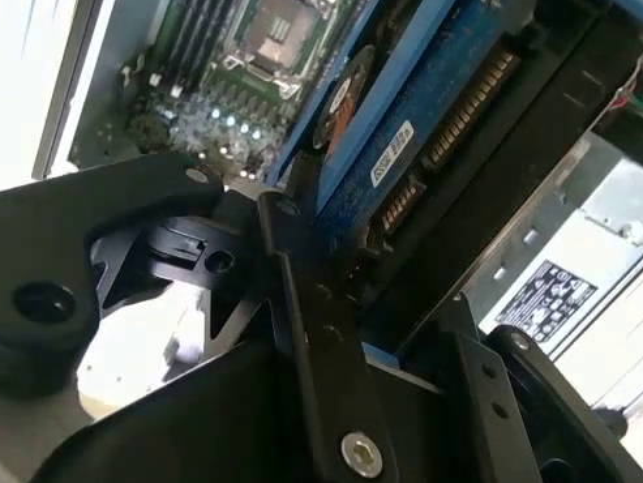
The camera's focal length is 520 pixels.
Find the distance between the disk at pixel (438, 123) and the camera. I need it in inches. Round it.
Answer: 4 in.
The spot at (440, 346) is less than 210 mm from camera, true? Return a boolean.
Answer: True
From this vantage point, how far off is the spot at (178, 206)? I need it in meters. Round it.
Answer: 0.09 m.
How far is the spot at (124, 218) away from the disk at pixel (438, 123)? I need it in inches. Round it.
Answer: 2 in.
